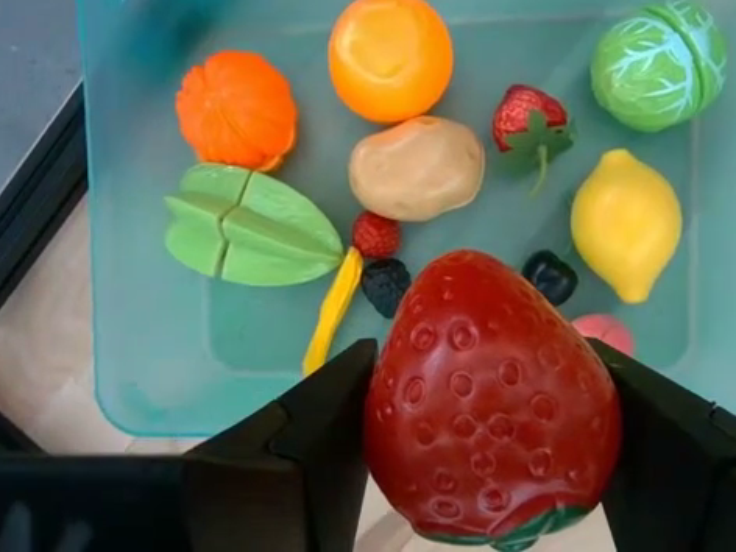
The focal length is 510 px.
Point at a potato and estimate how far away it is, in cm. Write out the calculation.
Position in the image: (417, 166)
Edges: (355, 194), (483, 145)
Apparent size = √((483 − 355)² + (194 − 145)²) = 137 px
Real size ≈ 5.7 cm
Depth = focal length × real size ÷ apparent size = 510 × 5.7 ÷ 137 = 21.2 cm
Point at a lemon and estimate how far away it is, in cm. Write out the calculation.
Position in the image: (626, 223)
Edges: (593, 270), (661, 175)
Apparent size = √((661 − 593)² + (270 − 175)²) = 117 px
Real size ≈ 4.6 cm
Depth = focal length × real size ÷ apparent size = 510 × 4.6 ÷ 117 = 20.1 cm
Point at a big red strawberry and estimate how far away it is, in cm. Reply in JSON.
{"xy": [490, 399], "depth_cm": 7.1}
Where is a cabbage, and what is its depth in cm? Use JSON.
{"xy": [658, 63], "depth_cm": 19.1}
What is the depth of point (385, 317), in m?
0.232
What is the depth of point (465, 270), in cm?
8.5
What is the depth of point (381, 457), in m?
0.077
